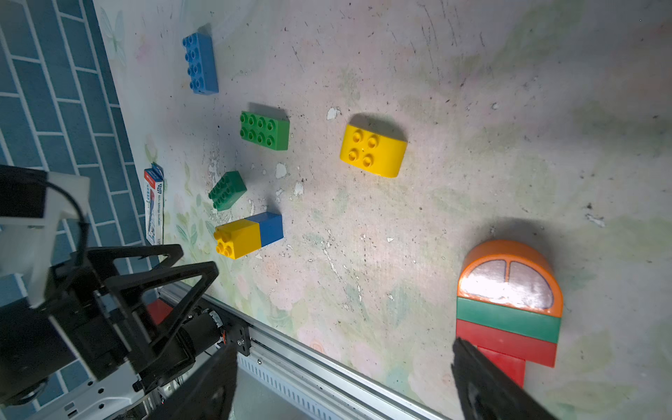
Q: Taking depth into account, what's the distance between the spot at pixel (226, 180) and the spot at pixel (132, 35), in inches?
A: Estimated: 13.7 in.
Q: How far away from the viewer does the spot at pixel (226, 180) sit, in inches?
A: Approximately 13.5 in.
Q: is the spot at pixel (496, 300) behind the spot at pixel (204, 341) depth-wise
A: No.
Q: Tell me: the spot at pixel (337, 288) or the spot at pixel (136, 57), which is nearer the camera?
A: The spot at pixel (337, 288) is closest.
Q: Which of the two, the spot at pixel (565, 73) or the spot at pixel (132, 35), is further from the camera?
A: That's the spot at pixel (132, 35).
